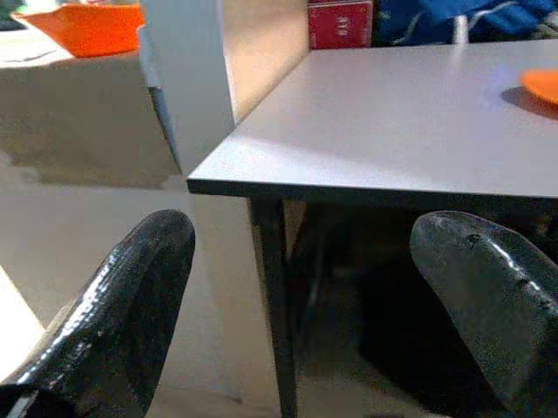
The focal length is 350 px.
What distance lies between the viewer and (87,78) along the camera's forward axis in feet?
1.558

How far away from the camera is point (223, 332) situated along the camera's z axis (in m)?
0.727

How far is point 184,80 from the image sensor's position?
1.442 feet

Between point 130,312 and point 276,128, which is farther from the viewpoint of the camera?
point 276,128

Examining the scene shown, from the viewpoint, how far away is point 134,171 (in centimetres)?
54.6

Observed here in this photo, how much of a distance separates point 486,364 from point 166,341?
0.231 ft

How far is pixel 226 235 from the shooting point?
56.7 centimetres

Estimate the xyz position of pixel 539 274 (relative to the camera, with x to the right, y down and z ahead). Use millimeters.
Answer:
(48, 13, 63)

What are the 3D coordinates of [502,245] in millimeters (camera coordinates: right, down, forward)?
(46, 8, 71)

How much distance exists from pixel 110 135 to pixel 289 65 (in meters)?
0.365

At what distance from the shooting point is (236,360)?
775 mm

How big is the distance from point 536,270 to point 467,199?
22.2cm

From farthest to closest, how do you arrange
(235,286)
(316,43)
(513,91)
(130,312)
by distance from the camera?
(316,43) → (235,286) → (513,91) → (130,312)

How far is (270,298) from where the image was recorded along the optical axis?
47.9cm

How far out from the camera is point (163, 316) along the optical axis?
7.5cm

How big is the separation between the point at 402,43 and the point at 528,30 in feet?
0.887

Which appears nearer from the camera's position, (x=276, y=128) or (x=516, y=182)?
(x=516, y=182)

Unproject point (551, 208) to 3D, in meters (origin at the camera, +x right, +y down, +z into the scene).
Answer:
(0.198, 0.003, 0.251)

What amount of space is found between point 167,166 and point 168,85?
0.403 feet

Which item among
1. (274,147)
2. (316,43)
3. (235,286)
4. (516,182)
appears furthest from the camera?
(316,43)

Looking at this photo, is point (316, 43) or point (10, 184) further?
point (316, 43)

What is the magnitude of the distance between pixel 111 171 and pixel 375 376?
0.760 meters

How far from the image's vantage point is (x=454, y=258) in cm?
8.3
